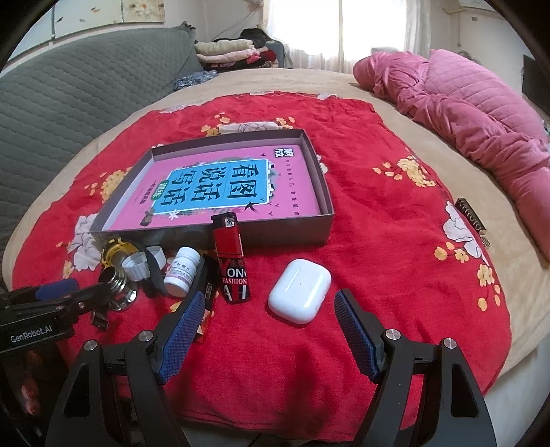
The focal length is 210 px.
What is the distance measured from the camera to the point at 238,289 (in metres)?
0.179

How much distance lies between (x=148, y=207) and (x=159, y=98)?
1.154m

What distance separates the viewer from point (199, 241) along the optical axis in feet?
0.695

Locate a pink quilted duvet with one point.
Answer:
(457,100)

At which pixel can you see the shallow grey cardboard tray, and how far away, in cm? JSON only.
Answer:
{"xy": [323, 192], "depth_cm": 23.1}

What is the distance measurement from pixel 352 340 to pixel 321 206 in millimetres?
169

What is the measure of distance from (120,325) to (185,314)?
0.142m

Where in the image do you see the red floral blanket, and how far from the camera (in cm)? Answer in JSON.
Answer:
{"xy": [378, 192], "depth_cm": 26.5}

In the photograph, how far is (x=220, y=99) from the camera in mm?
582

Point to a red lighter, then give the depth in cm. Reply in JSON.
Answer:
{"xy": [229, 256], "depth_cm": 18.0}

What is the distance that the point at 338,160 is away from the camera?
321 mm

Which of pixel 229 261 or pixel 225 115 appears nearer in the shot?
pixel 229 261

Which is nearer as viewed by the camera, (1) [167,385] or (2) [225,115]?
(1) [167,385]

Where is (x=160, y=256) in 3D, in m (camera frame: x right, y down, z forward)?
(-0.113, 0.021, 0.195)

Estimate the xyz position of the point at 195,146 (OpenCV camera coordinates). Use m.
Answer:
(-0.141, -0.166, 0.352)

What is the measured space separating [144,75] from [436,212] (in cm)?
140.4

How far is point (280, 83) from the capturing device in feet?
2.730

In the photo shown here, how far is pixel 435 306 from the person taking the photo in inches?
6.07

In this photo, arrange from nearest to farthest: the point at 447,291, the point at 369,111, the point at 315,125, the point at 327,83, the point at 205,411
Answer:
the point at 205,411 < the point at 447,291 < the point at 315,125 < the point at 369,111 < the point at 327,83

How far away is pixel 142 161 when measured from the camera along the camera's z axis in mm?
328

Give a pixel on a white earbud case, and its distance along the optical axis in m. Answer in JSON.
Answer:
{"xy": [300, 291], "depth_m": 0.171}

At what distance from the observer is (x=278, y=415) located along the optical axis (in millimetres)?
114
